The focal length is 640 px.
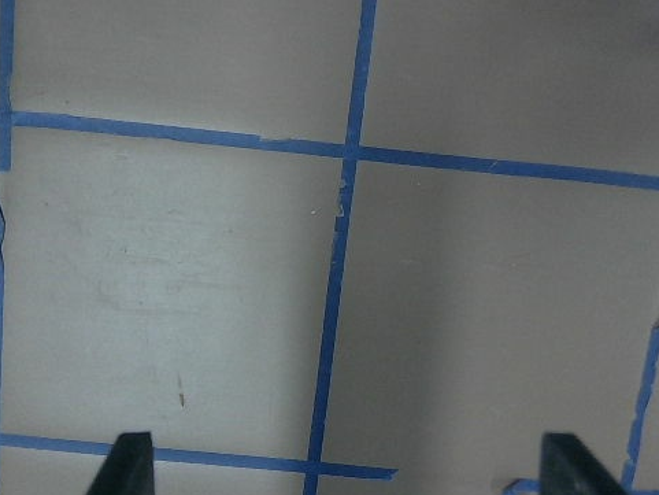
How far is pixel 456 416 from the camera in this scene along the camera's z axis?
48.9 cm

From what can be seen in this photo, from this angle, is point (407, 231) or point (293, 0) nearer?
point (293, 0)

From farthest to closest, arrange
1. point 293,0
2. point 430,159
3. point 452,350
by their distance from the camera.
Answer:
point 452,350 > point 430,159 > point 293,0

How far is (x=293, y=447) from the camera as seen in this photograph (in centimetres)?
48.5

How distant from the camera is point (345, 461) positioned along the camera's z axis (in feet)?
1.609

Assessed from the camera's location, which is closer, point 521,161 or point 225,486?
point 521,161

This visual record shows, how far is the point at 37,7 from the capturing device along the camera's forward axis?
1.349 ft

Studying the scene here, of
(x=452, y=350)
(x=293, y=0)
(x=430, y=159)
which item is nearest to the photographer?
(x=293, y=0)

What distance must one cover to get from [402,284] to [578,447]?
0.326 m

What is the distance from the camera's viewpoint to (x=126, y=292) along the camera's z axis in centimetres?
45.4

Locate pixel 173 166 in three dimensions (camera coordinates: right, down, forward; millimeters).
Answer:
(-109, -57, 438)

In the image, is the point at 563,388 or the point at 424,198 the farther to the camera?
the point at 563,388

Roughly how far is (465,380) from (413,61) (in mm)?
235

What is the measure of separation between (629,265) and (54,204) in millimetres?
415

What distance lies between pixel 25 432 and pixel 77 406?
4.5cm

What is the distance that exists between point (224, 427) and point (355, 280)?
0.488 feet

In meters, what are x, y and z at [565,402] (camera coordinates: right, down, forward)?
(0.176, 0.116, 0.492)

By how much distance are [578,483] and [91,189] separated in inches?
15.19

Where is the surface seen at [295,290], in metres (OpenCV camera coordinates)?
(-0.025, 0.031, 0.461)

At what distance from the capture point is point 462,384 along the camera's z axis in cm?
48.4

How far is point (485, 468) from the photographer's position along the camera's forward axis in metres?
0.498

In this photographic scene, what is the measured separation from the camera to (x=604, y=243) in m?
0.470

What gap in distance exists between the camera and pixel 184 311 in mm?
459
